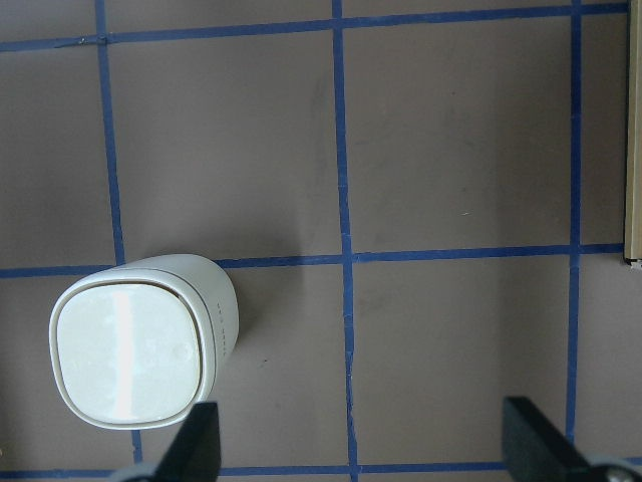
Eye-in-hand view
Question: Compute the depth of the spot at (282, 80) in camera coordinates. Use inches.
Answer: Somewhere near 18.4 in.

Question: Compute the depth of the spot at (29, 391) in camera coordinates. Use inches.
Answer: Somewhere near 20.6 in.

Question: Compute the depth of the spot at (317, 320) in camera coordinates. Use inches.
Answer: Somewhere near 19.6 in.

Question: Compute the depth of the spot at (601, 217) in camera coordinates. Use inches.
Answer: Somewhere near 18.6 in.

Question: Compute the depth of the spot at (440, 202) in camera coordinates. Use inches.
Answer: Somewhere near 18.8 in.

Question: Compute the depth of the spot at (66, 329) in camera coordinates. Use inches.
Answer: Somewhere near 14.4 in.

